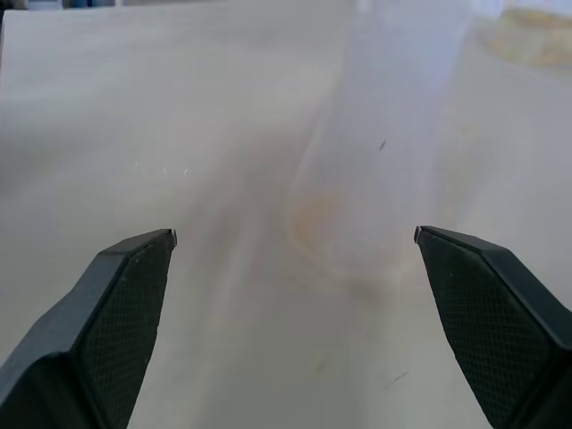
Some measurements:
How long would a straight line from the spot at (119, 270) to the spot at (512, 333) be? (Unit: m) No need to be exact.
0.07 m.
What is the true 3D distance from the spot at (509, 355) to the spot at (483, 374)? (Unit: m) No need to be exact.
0.01 m.
Please tell me the depth of the spot at (116, 277) as seen from the camera. (Unit: m) No need to be exact.
0.07 m.
What distance is the spot at (512, 333) from the camera at? (Unit: m) No need to be exact.
0.06 m.
I'm wondering how far the spot at (508, 314) is from the spot at (88, 392). (Unit: m) No need to be exact.
0.07 m.
Distance of the spot at (88, 392) from the lens? (Unit: m) No need to be exact.
0.06 m.
Estimate the distance between the camera and the spot at (509, 355). (Unit: m) No need to be exact.
0.06 m.
